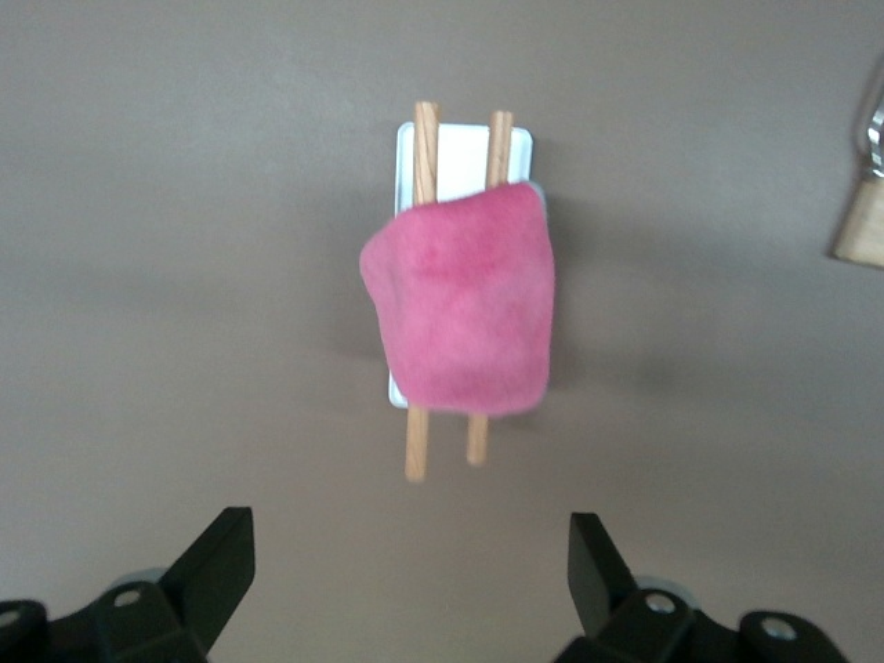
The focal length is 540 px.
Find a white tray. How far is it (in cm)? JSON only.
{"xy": [459, 178], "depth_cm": 42.8}
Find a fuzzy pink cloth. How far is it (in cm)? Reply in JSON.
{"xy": [459, 279], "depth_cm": 32.1}
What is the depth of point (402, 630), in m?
0.566
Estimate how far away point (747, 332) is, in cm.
45.6
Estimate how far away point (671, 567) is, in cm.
52.5
